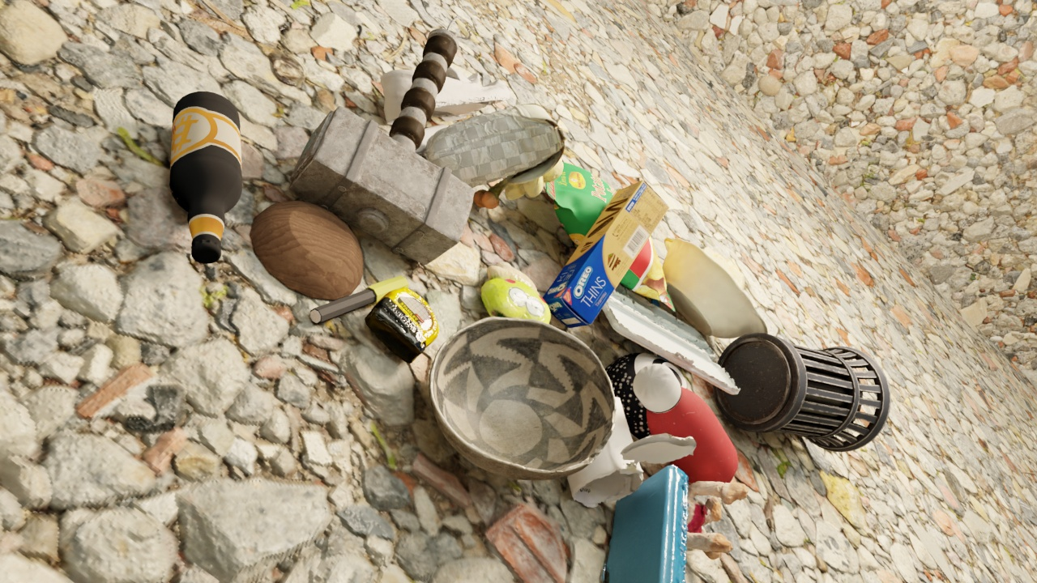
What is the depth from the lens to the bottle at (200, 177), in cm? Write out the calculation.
Edges: (205, 91), (205, 264)
Physical span across the view ≈ 15.2 cm
Apparent span = 264 - 91 = 173 px
Focal length ≈ 740 px
Depth = focal length · physical span / apparent span = 740 · 15.2 / 173 = 65.0 cm
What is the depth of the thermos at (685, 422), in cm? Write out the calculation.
Edges: (641, 368), (729, 482)
Physical span across the view ≈ 15.9 cm
Apparent span = √((729 - 641)² + (482 - 368)²) = 144 px
Depth = focal length · physical span / apparent span = 740 · 15.9 / 144 = 81.7 cm
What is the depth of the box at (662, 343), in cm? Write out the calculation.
Edges: (602, 311), (739, 388)
Physical span across the view ≈ 21.1 cm
Apparent span = √((739 - 602)² + (388 - 311)²) = 157 px
Depth = focal length · physical span / apparent span = 740 · 21.1 / 157 = 99.5 cm
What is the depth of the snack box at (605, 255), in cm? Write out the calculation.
Edges: (651, 188), (559, 320)
Physical span across the view ≈ 20.6 cm
Apparent span = √((651 - 559)² + (320 - 188)²) = 161 px
Depth = focal length · physical span / apparent span = 740 · 20.6 / 161 = 94.7 cm
